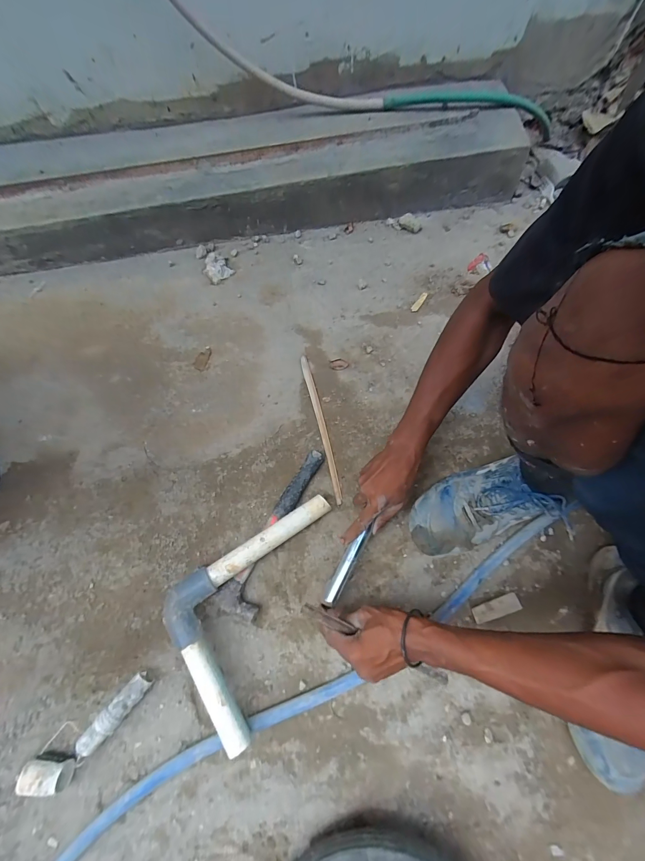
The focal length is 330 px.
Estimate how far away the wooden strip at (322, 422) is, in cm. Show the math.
Edges: (302, 355), (341, 503)
Real size across the view: about 28.6 cm
Size in pixels = sqrt((341 - 302)^2 + (503 - 355)^2) = 153 px
Depth = focal length * real size / size in pixels = 330 * 28.6 / 153 = 61.7 cm
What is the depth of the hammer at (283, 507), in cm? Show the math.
Edges: (314, 449), (240, 619)
Real size across the view: about 30.0 cm
Size in pixels = sqrt((314 - 240)^2 + (619 - 449)^2) = 185 px
Depth = focal length * real size / size in pixels = 330 * 30.0 / 185 = 53.5 cm
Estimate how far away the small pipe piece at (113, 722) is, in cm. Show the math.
Edges: (147, 676), (75, 757)
Real size across the view: about 14.9 cm
Size in pixels = sqrt((147 - 75)^2 + (757 - 676)^2) = 108 px
Depth = focal length * real size / size in pixels = 330 * 14.9 / 108 = 45.5 cm
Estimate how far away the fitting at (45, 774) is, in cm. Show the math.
Edges: (18, 775), (73, 775)
Real size across the view: about 7.2 cm
Size in pixels = 73 - 18 = 55 px
Depth = focal length * real size / size in pixels = 330 * 7.2 / 55 = 43.2 cm
